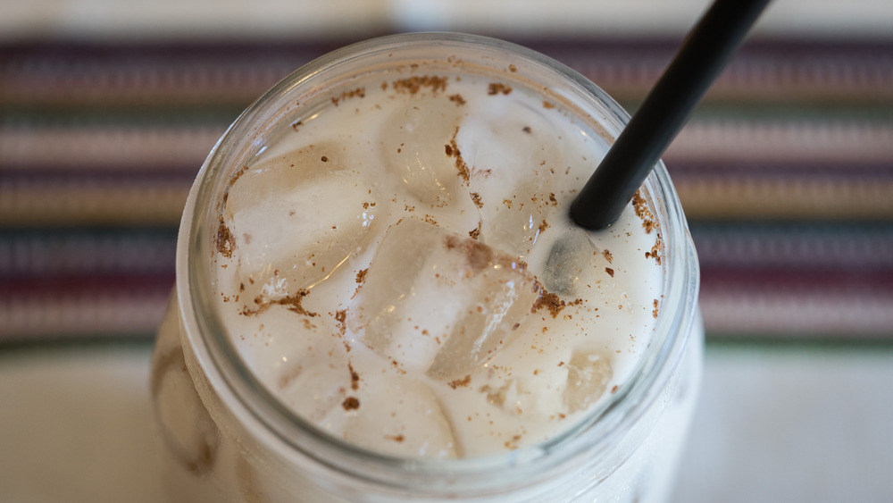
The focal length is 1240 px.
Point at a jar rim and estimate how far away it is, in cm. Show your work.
Location: (377, 462)
Edges: (177, 265), (691, 322)
Apparent size = √((691 − 177)² + (322 − 265)²) = 517 px
Physical size ≈ 7.4 cm
Depth = focal length × physical size / apparent size = 1240 × 7.4 / 517 = 17.7 cm
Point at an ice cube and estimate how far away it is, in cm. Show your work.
Location: (439, 300)
Edges: (355, 300), (534, 300)
Apparent size = 534 − 355 = 179 px
Physical size ≈ 2.7 cm
Depth = focal length × physical size / apparent size = 1240 × 2.7 / 179 = 18.7 cm
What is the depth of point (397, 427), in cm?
17.6
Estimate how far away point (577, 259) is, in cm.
19.3
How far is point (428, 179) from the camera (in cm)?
19.8
